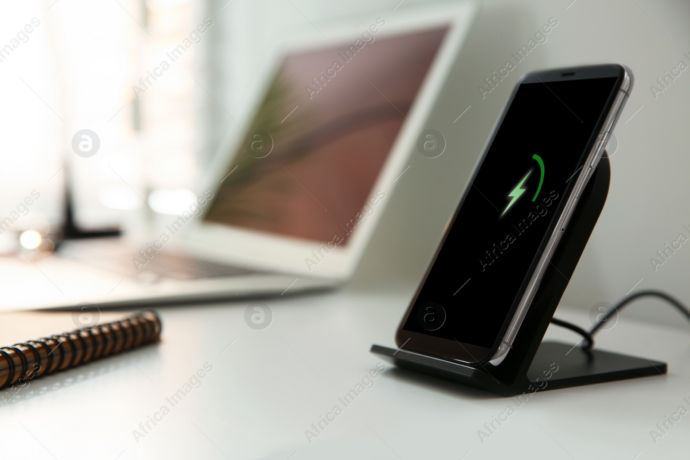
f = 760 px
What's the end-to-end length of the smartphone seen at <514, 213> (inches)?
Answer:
5.8 inches.
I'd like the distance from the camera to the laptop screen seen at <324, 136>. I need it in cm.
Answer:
67.1 centimetres.
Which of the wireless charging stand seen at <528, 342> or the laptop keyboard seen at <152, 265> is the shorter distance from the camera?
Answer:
The wireless charging stand.
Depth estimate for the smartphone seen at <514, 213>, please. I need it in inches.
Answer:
13.6 inches.
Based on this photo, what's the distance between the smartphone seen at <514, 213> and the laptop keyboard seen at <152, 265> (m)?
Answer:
0.317 metres.
